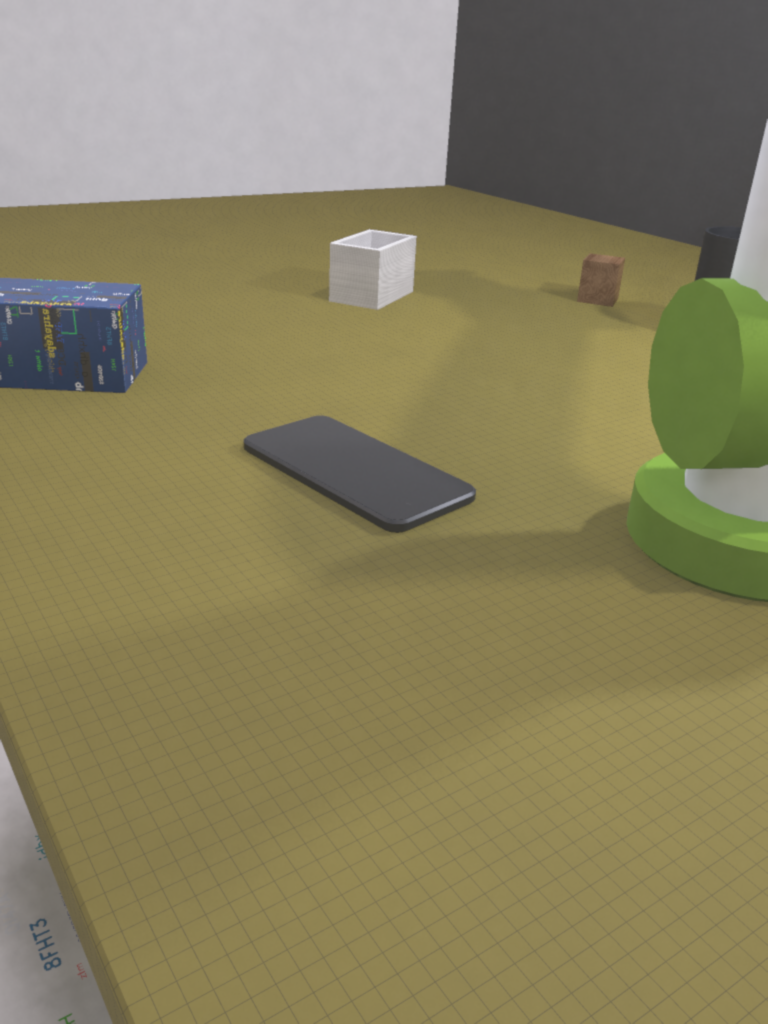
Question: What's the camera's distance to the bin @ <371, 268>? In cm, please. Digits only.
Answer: 89.7

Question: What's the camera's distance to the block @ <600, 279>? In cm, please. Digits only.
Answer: 96.2

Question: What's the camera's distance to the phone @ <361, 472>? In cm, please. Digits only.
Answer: 55.0

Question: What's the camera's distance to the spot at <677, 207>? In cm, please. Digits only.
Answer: 131.6

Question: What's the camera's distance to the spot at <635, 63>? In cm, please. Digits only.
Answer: 132.0

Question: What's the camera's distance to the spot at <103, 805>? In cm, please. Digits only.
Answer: 31.6

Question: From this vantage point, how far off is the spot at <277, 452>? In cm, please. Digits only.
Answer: 57.1

